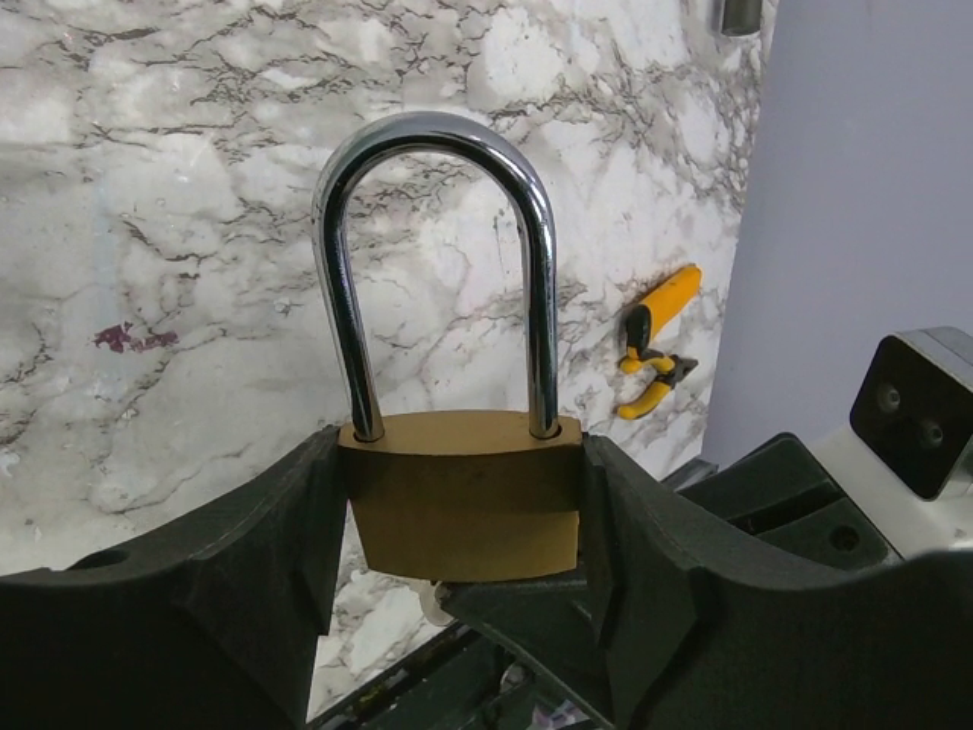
- Width across the brass padlock seen at x=464, y=495, please.
- 47 mm
- What's the span of the brass padlock seen at x=464, y=495 along its longest direction?
- 107 mm
- How far is the brass padlock seen at x=464, y=495 from the shackle seen at x=397, y=136?
- 79 mm
- what is distance of the brass padlock seen at x=464, y=495 to the camera
- 139 mm
